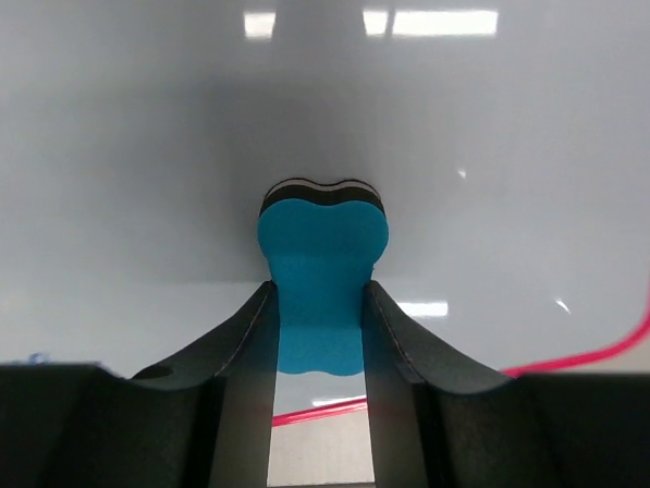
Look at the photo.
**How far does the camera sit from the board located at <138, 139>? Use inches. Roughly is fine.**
5in.

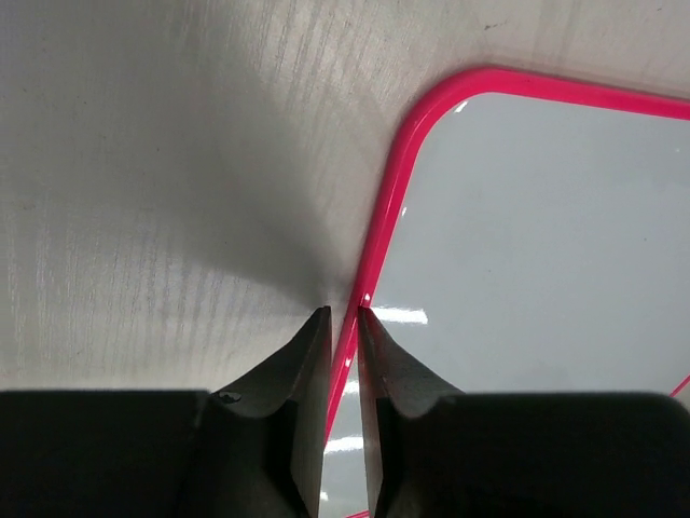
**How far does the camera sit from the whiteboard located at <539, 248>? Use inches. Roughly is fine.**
7in.

